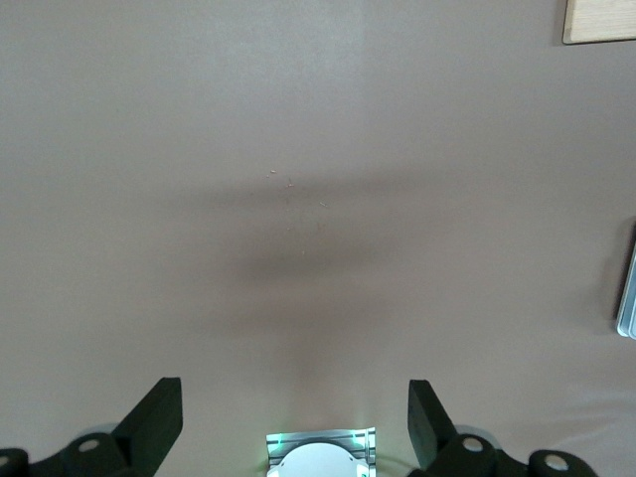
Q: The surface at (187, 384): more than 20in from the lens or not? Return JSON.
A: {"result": true}
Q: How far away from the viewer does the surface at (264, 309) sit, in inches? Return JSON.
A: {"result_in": 23.4}
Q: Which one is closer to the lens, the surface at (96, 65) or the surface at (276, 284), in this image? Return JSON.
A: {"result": "surface at (96, 65)"}
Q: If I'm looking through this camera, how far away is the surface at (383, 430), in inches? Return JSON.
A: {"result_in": 27.3}
